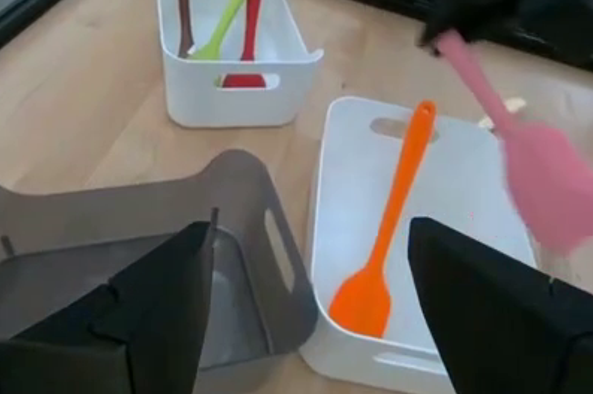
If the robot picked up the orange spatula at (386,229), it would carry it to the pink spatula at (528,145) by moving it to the right in the frame.
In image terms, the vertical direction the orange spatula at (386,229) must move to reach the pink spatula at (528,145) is up.
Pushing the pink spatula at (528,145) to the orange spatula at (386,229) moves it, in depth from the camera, farther
